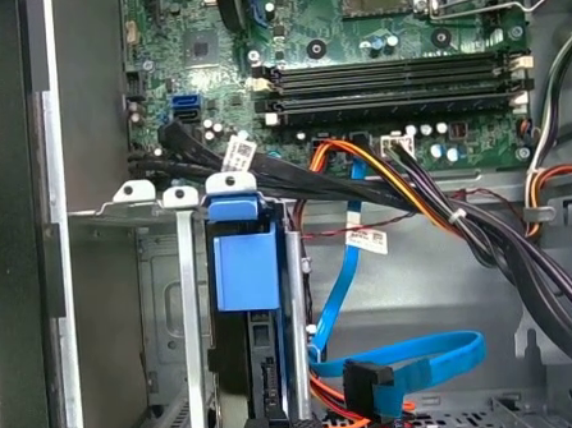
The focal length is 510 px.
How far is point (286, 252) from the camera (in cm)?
18.8
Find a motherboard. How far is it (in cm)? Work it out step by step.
Location: (280, 41)
Edge pixels: (127, 53), (526, 53)
Apparent size = 526 − 127 = 399 px
Actual size ≈ 23.9 cm
Distance = focal length × actual size ÷ apparent size = 510 × 23.9 ÷ 399 = 30.5 cm
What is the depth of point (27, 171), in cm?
16.5
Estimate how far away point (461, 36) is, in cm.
30.5
